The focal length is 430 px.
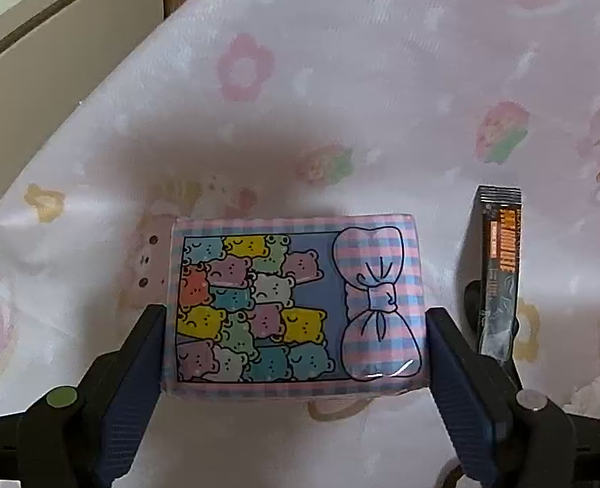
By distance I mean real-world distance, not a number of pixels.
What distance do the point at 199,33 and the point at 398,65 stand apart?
0.074 meters

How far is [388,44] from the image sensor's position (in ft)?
0.459

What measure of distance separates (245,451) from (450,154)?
0.515ft

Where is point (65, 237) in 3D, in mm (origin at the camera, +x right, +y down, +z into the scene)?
(-119, -1, 195)

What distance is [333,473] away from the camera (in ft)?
0.529

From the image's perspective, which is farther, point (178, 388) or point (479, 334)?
point (479, 334)

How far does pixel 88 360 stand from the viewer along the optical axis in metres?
0.169

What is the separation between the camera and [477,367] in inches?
3.51

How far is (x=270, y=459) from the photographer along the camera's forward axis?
16.1 cm

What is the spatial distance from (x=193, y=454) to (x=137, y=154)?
12.9 centimetres

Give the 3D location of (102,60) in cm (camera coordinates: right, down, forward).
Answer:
(-23.8, -21.6, 43.9)

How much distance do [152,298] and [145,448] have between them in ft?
0.228

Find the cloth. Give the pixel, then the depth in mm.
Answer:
[433, 50], 143 mm

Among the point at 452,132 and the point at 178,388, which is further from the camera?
the point at 452,132

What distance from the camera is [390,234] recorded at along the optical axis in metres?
0.121

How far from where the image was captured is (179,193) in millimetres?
205

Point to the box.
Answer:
(296, 305)

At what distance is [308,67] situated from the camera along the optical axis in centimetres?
14.3

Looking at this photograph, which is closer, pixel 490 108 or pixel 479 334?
pixel 490 108
